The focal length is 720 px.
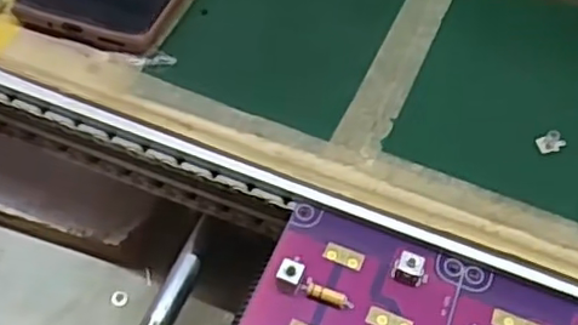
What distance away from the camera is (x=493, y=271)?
0.328 meters

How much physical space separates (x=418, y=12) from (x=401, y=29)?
0.77 inches

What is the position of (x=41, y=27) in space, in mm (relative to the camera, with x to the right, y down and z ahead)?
(-128, -71, 380)

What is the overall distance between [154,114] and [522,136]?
0.188 metres

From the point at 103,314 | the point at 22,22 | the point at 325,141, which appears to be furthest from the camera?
the point at 103,314

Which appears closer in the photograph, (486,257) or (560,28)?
(486,257)

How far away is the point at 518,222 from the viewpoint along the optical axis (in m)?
0.326

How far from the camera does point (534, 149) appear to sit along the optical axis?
0.359 meters

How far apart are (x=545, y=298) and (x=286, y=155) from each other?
0.137 m

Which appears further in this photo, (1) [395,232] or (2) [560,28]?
(2) [560,28]

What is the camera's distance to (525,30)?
0.416 meters

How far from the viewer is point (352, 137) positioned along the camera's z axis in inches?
13.86

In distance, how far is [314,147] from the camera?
34.7 centimetres

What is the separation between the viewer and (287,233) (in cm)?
33.4

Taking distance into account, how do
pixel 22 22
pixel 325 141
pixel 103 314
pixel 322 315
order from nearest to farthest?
pixel 322 315 < pixel 325 141 < pixel 22 22 < pixel 103 314

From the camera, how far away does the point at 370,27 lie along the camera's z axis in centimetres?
40.5

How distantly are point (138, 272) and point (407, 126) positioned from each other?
7.38 inches

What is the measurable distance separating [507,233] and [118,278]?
9.11 inches

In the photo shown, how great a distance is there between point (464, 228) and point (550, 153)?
7.0cm

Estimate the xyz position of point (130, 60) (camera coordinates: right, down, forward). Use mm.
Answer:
(-81, -53, 374)

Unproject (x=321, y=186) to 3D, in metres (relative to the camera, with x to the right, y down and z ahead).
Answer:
(0.016, 0.011, 0.343)

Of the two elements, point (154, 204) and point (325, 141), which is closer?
point (325, 141)

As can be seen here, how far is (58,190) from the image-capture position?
1.466 ft
